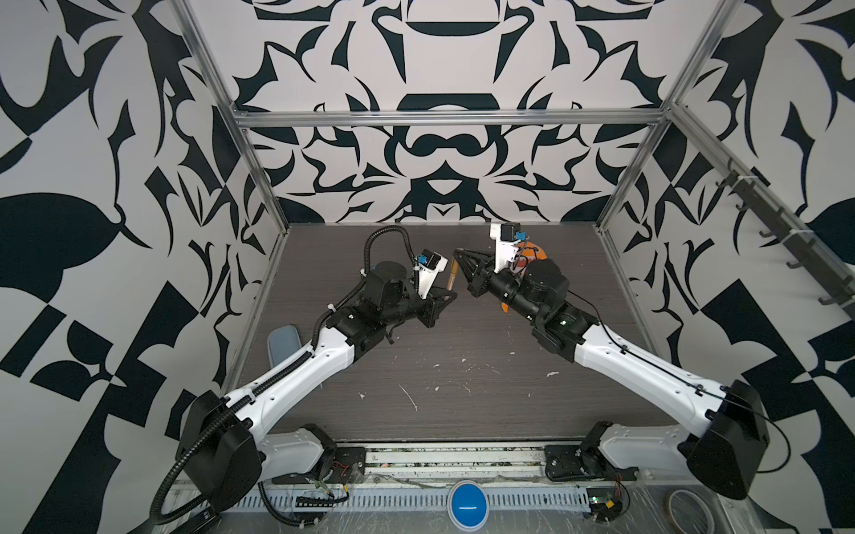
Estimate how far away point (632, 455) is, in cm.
57.7
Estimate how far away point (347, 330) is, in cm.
55.6
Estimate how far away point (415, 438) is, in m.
0.79
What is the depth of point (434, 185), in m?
1.18
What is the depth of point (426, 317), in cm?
66.9
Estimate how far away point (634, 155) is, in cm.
107.3
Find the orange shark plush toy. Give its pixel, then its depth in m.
(529, 251), 1.043 m
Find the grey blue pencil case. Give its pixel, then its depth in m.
(278, 337), 0.924 m
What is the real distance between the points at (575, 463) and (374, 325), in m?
0.57
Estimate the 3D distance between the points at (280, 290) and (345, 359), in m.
0.63
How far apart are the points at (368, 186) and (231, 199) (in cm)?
41.8
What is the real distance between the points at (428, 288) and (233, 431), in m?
0.38
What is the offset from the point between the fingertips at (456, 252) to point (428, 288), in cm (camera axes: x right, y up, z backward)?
-5.9, -7.0, 4.4
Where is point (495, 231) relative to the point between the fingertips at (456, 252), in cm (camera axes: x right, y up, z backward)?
6.4, 3.8, 8.8
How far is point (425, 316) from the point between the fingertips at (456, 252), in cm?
14.6
